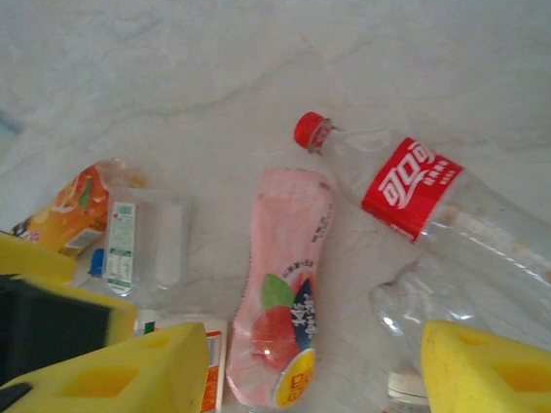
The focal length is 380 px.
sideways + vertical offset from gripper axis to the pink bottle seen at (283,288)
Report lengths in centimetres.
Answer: left 1.8 cm / down 10.4 cm
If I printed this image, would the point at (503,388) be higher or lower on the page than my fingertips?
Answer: lower
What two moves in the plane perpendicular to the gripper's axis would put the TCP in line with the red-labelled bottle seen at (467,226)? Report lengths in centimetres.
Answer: right 10.5 cm / down 5.7 cm
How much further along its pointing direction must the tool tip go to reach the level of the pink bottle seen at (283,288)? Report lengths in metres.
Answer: 0.145 m
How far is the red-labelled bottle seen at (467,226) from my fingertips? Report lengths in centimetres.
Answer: 19.3 cm
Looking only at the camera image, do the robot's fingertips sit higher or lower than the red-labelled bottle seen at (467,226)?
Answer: lower
